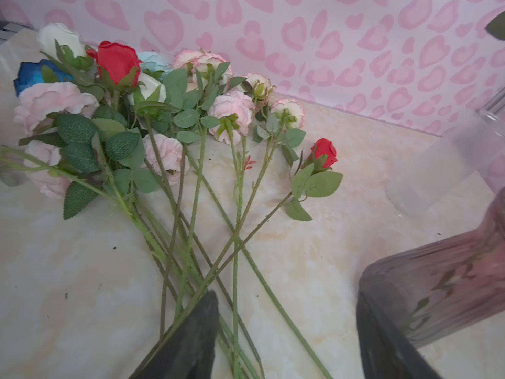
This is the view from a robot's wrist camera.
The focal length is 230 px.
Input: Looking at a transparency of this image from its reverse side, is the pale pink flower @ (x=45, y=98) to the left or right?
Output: right
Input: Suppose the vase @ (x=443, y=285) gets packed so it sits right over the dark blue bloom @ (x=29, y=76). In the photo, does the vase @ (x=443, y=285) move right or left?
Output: left
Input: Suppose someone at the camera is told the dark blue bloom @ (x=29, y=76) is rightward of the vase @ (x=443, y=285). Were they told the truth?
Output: no
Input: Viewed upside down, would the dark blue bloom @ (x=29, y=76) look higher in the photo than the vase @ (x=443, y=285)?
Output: no
